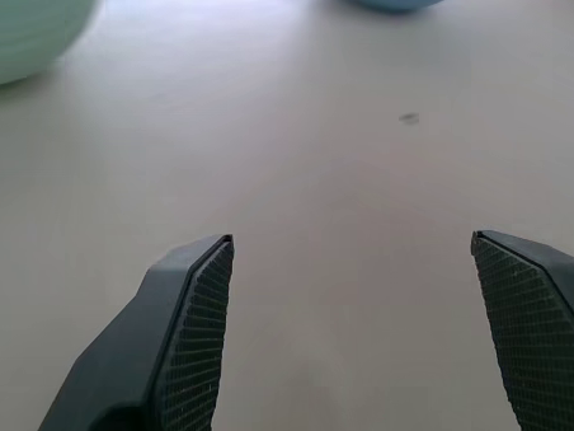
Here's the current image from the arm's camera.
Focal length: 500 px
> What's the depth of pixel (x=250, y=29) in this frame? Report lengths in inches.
11.2
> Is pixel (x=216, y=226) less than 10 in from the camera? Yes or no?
yes
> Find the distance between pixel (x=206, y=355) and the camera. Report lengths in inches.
3.2
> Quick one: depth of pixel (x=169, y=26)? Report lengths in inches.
10.8
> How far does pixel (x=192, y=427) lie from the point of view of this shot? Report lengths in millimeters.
73
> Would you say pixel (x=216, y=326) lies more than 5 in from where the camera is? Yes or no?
no
